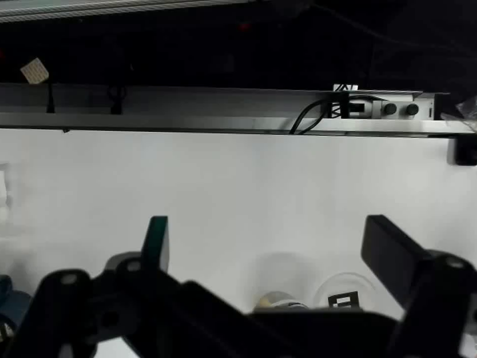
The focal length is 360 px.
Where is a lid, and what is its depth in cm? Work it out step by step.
Pixel: (346, 295)
Edge pixels: (318, 289), (375, 292)
Size in the image = sqrt((375 - 318)**2 + (292 - 289)**2) = 57 px
True size ~ 10.3 cm
Distance from the camera = focal length * true size / size in the image = 360 * 10.3 / 57 = 65.1 cm
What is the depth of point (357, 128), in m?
0.730
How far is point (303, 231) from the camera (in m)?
0.629
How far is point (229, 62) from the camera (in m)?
1.397
